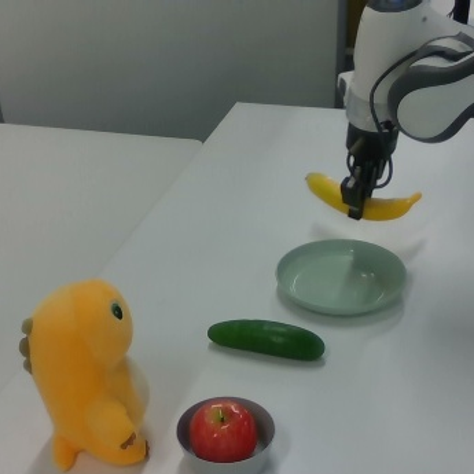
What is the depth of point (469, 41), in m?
1.07
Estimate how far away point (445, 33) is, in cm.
107.3
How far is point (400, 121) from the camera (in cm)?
105.8
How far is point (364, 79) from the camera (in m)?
1.14
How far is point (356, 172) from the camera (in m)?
1.25
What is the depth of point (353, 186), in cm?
124.6
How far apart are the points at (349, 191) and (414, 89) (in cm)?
24.9
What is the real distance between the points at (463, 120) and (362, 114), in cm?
17.9
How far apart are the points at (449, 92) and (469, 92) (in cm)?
2.2
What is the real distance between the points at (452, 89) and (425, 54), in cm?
8.6
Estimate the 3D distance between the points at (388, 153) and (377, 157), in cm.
1.8
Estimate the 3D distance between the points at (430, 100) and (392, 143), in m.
0.20
